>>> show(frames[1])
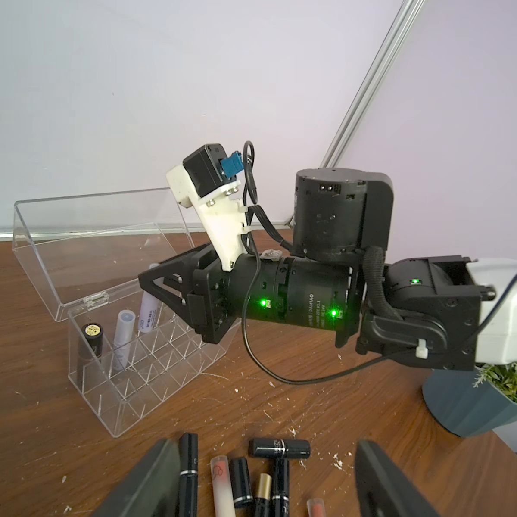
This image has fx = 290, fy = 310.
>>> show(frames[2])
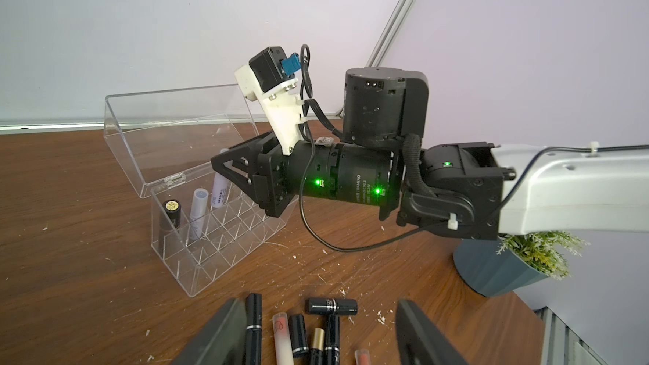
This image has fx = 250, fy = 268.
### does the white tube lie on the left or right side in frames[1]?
left

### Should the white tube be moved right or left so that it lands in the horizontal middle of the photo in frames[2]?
right

